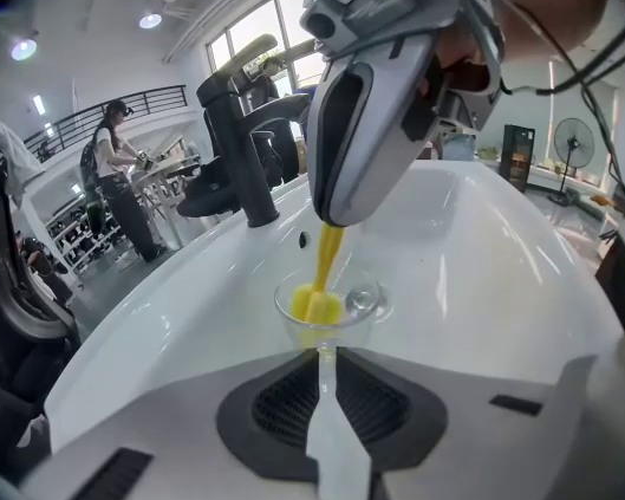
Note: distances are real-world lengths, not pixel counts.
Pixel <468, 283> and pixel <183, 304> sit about 32 centimeters from each other.
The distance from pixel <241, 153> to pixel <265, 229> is 9 centimeters.
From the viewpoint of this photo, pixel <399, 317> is 21 centimeters away.
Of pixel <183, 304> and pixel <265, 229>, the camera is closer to pixel <183, 304>.
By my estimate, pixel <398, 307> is 22 centimeters from the camera.
